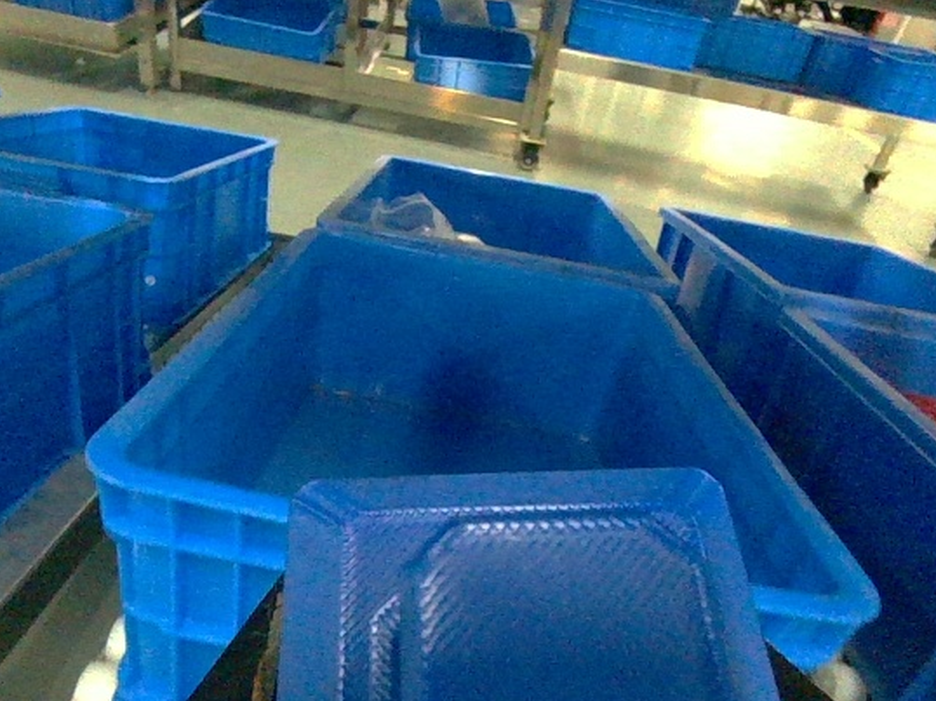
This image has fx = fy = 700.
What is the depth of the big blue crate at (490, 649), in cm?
6.4
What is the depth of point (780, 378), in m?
0.644
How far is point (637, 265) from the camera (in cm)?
76.3
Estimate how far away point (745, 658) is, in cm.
6.4
